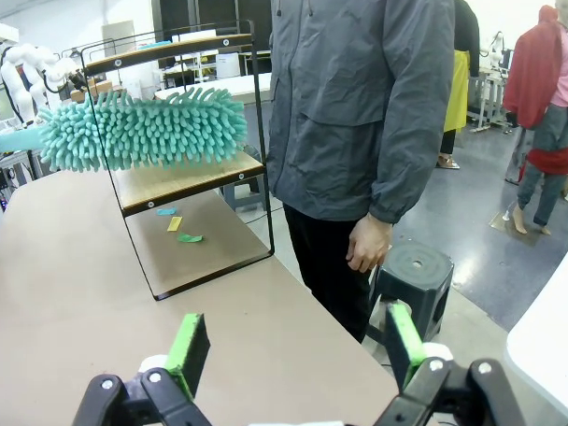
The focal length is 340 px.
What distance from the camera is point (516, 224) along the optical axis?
5.990ft

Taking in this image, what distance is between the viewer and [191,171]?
0.470 meters

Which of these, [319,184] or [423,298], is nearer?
[319,184]

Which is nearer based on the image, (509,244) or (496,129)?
(509,244)

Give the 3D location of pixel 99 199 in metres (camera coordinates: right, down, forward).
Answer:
(-0.473, -0.037, 0.775)

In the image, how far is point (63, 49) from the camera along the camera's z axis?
14.889 ft

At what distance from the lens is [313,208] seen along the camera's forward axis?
2.216 ft

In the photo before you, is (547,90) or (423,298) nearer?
(423,298)

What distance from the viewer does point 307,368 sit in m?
0.368

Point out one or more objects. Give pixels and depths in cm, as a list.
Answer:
- black stool (412,273): 110.2 cm
- grey jacket (356,128): 56.4 cm
- duster (136,128): 39.5 cm

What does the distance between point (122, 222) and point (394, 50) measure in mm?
622

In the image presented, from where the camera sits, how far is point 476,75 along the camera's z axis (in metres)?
2.484

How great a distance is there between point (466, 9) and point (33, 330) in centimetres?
317.6

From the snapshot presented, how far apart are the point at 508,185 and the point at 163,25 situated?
670.4 centimetres

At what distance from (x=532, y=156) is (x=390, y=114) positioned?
179.8cm

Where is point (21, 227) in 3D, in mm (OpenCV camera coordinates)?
(-682, 33, 684)

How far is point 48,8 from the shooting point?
4.018 m

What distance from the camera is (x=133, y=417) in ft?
0.282
